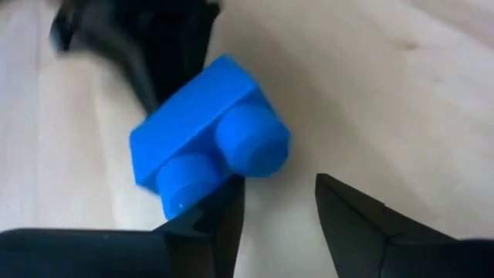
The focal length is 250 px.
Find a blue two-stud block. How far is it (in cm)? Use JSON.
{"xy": [214, 134], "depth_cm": 10.0}
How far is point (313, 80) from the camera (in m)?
0.163
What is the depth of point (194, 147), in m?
0.099
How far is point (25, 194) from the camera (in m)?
0.158
